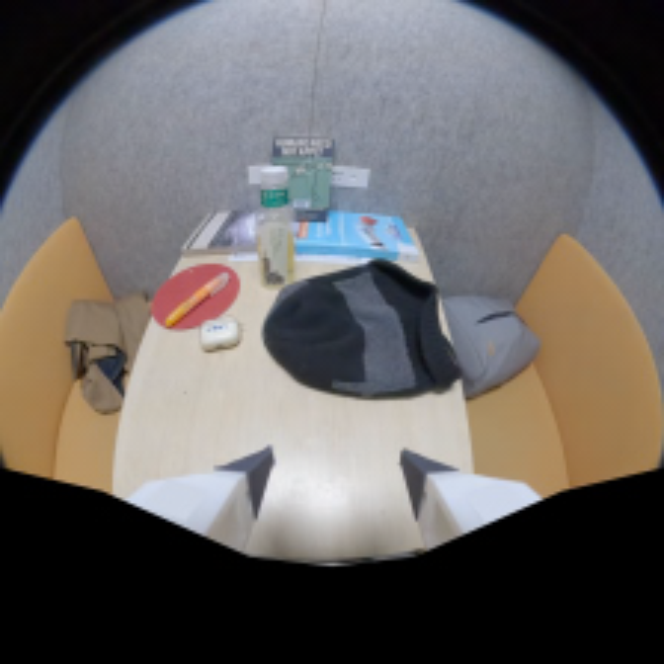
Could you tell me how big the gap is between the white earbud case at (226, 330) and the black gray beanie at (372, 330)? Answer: 4 centimetres.
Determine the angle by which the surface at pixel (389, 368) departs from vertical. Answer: 82 degrees.
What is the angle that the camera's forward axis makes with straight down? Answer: 42 degrees.
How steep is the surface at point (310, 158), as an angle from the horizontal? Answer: 75 degrees.
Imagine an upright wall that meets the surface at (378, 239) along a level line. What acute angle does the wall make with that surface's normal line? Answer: 2 degrees.
